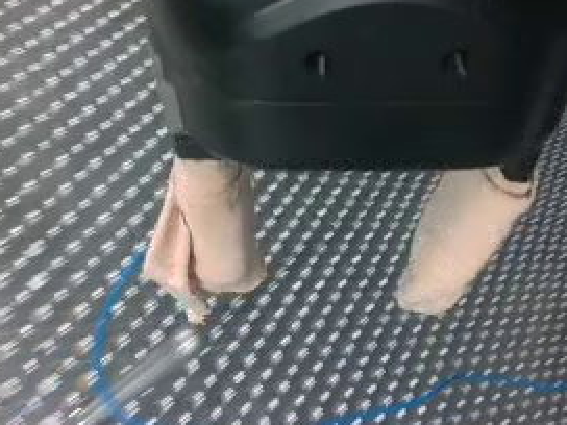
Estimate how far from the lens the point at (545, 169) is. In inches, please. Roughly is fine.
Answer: 27 in
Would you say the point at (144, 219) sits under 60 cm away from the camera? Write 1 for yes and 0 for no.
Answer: 1
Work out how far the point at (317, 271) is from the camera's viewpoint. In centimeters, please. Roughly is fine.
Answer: 46 cm
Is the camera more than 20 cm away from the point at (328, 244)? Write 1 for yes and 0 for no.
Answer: 1
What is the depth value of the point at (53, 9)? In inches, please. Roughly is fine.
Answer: 18 in
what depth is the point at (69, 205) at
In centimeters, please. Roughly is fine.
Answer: 39 cm
